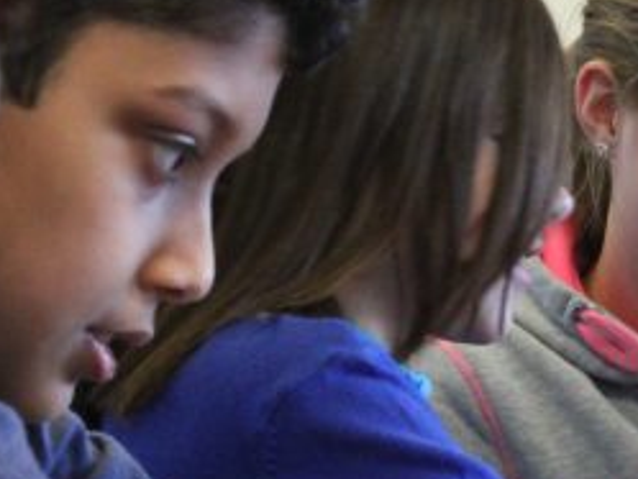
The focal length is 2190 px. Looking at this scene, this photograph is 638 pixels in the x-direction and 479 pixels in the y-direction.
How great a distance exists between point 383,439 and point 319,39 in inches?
9.2

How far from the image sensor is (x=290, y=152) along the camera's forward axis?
1.30 meters

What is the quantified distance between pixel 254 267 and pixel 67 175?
1.16 feet

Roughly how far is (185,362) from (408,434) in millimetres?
141

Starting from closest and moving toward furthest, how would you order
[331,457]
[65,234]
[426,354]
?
1. [65,234]
2. [331,457]
3. [426,354]

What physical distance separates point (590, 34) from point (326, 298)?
0.53m

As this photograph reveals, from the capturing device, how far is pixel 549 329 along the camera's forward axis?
1637 mm

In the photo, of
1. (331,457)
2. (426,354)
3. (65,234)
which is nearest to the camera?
(65,234)

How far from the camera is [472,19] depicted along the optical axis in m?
1.34

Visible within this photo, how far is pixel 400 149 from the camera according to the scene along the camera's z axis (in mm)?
1308

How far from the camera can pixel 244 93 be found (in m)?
1.01

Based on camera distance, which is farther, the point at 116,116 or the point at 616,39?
the point at 616,39

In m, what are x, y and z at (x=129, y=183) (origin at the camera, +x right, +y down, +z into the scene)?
(-0.08, -0.02, 0.96)

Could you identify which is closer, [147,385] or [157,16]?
[157,16]

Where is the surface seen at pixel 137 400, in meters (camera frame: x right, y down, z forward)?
(-0.10, 0.09, 1.26)

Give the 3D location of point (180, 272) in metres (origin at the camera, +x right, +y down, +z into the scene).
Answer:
(-0.06, 0.01, 0.98)

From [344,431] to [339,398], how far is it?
2 centimetres

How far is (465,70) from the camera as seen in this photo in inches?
52.2

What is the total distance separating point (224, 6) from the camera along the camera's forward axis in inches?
39.8

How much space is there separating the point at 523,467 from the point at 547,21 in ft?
1.22

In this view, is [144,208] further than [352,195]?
No

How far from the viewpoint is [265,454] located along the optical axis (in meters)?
1.20

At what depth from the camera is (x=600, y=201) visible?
177 cm
